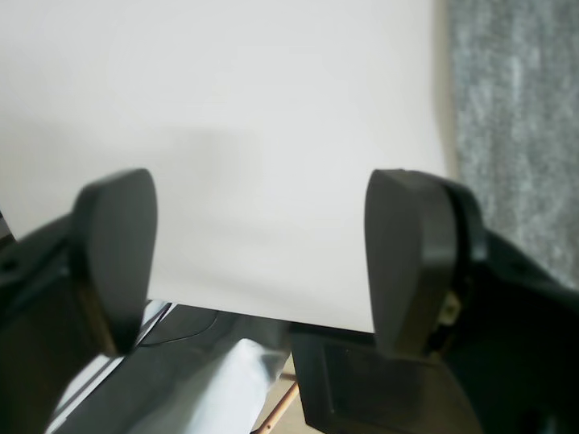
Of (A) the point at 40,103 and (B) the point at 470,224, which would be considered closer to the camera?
(B) the point at 470,224

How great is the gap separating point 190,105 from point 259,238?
76 millimetres

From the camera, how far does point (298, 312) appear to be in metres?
0.243

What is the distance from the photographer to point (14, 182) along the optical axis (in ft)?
1.036

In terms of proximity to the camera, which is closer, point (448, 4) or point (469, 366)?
point (469, 366)

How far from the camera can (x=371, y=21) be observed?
159 mm

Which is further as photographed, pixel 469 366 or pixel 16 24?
pixel 16 24

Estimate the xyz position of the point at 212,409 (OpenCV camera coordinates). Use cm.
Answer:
(-12.3, 30.6, 68.4)

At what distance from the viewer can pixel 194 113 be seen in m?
0.214

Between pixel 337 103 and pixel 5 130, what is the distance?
24.3 cm

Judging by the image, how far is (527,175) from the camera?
6.26 inches

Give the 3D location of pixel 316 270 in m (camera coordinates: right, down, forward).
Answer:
(0.013, 0.028, 0.223)

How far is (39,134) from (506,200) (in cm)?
27.0

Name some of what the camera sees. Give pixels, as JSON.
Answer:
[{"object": "dark box", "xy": [392, 398]}]

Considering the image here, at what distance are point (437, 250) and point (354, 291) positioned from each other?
14.5 cm

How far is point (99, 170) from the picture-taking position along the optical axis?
0.266 meters

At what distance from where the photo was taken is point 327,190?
199 millimetres

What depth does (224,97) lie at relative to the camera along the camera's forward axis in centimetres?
20.2
